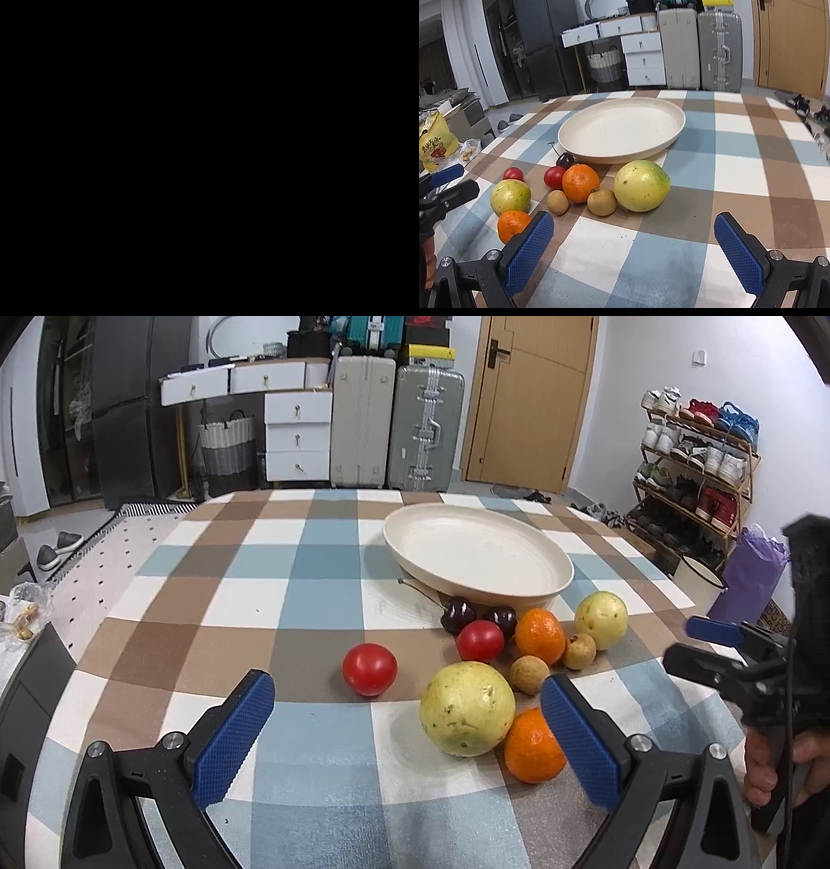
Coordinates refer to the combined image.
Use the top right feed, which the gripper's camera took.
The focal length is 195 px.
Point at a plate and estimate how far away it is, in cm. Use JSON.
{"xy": [621, 131], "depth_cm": 36.4}
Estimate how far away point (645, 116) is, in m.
0.393
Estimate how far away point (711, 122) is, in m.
0.356
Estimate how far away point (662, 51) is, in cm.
164.0
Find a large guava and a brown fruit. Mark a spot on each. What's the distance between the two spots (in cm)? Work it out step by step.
Large guava: at (641, 185), depth ≈ 19.3 cm
Brown fruit: at (601, 202), depth ≈ 20.9 cm
Difference in the image plane ≈ 4.8 cm
Depth difference = 20.9 - 19.3 = 1.6 cm
Distance = √(difference in the image plane² + depth difference²) = √(4.8² + 1.6²) = 5.1 cm
